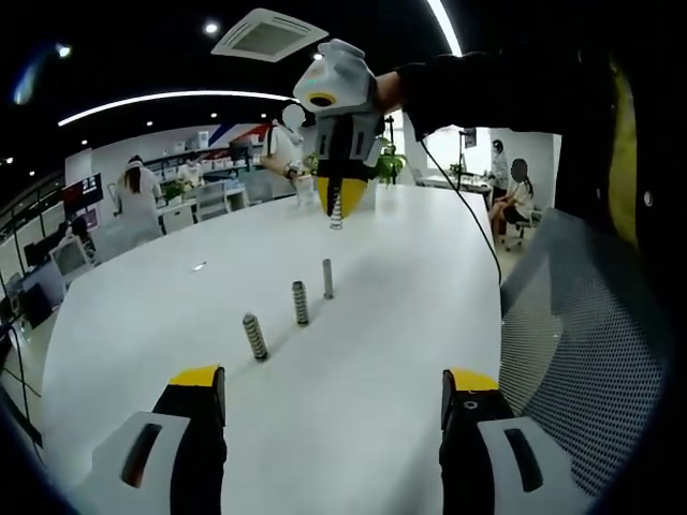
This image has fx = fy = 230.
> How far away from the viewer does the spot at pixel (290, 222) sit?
77.7 cm
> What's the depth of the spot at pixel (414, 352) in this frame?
22.5 cm
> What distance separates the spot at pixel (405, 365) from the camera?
21.0 cm
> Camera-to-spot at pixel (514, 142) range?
306.9 cm
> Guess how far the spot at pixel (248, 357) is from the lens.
22.6 cm
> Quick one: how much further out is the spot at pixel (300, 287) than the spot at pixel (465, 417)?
19.7 cm
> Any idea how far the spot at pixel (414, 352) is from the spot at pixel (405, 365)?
2.2 cm
